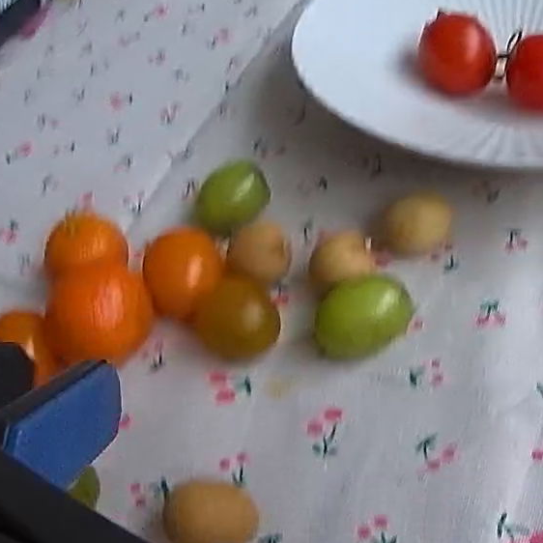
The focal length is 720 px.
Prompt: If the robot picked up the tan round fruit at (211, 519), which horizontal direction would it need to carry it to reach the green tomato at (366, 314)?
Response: right

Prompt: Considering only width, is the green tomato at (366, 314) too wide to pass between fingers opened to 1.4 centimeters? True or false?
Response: true

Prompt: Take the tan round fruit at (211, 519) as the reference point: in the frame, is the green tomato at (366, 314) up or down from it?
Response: up

